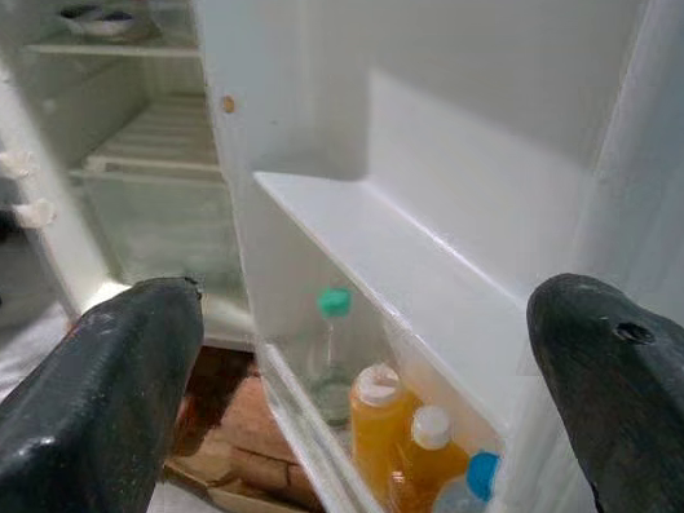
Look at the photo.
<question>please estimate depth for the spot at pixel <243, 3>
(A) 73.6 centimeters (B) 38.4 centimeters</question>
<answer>(B)</answer>
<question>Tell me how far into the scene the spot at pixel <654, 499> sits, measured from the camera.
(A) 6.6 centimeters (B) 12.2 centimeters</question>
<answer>(A)</answer>
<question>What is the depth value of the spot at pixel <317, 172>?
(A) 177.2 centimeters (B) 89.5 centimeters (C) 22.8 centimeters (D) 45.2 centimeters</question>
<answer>(D)</answer>
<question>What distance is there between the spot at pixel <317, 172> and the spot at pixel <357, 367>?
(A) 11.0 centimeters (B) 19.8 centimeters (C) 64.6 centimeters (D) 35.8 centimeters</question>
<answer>(B)</answer>
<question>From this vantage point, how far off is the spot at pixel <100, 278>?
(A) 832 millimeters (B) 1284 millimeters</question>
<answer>(A)</answer>
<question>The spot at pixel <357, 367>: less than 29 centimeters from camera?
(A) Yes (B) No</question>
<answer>(B)</answer>
